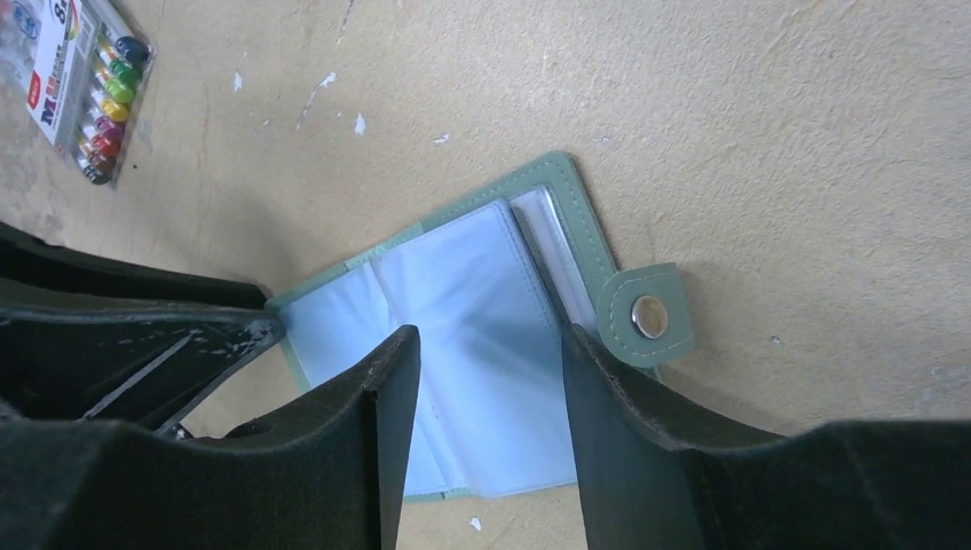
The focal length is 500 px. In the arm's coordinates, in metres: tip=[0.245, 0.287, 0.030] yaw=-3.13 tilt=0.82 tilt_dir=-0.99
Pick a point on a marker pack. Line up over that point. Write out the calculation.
Marker pack: at (80, 97)
Spot straight below the gripper: (510, 322)
Error right in the image ≈ -0.244 m
Error up in the image ≈ 0.085 m
Image right, in the arm's axes = (cos(yaw), sin(yaw)) = (cos(-3.13), sin(-3.13)) = (-1.000, -0.012)
Image up, in the arm's axes = (-sin(yaw), cos(yaw)) = (0.012, -1.000)
Move = error right × image right + error up × image up = -0.244 × (-1.000, -0.012) + 0.085 × (0.012, -1.000) = (0.245, -0.082) m
New position = tip + move = (0.245, 0.287) + (0.245, -0.082) = (0.490, 0.205) m
Length of the move = √(0.245² + (-0.082)²) = 0.258 m
Lined up before the move (within 0.02 m)? 0.258 ≥ 0.02, so no
